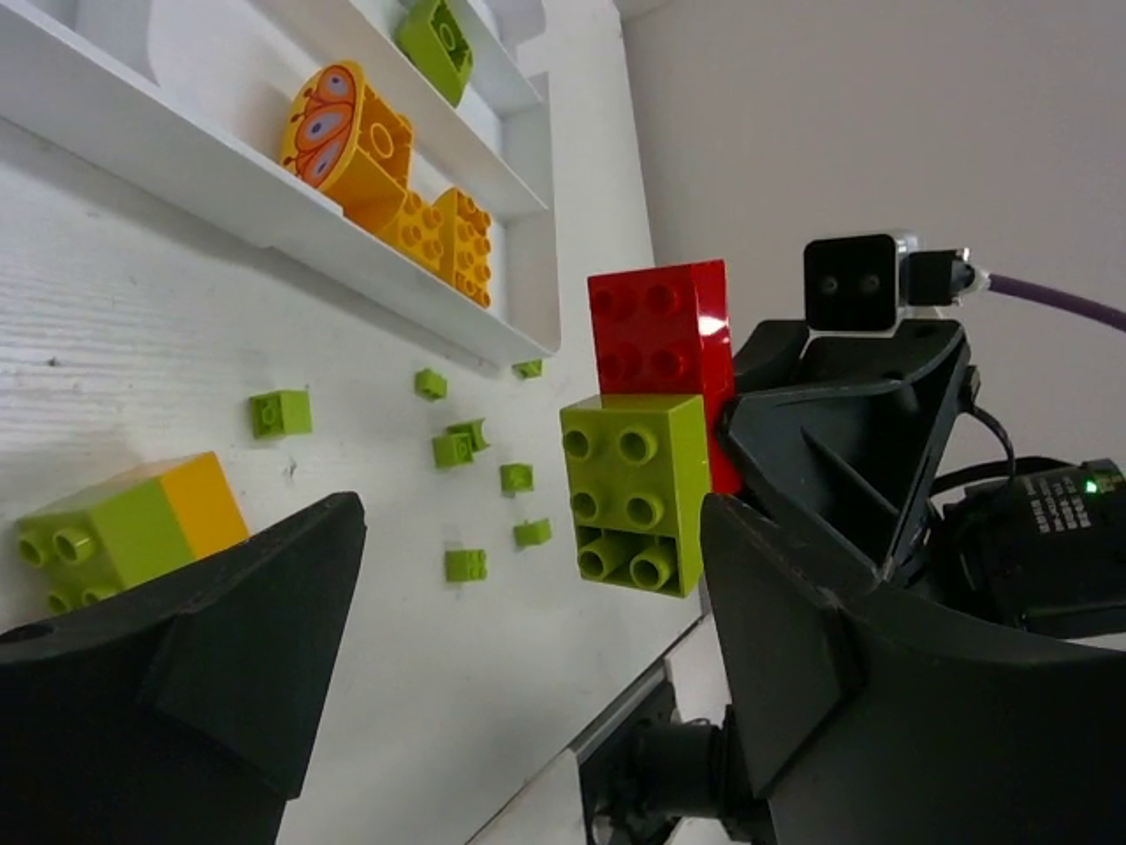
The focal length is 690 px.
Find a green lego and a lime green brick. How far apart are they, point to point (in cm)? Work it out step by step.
Green lego: pixel (639, 479), depth ≈ 16.8 cm
Lime green brick: pixel (108, 537), depth ≈ 16.6 cm
Offset across the image ≈ 13.0 cm
Depth offset = 16.8 − 16.6 = 0.2 cm
Straight-line distance = √(offset across the image² + depth offset²) = √(13.0² + 0.2²) = 13.0 cm
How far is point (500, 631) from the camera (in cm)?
37.7
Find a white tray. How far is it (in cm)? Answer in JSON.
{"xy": [178, 113], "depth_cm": 18.4}
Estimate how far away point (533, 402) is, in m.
0.454
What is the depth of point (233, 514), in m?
0.198
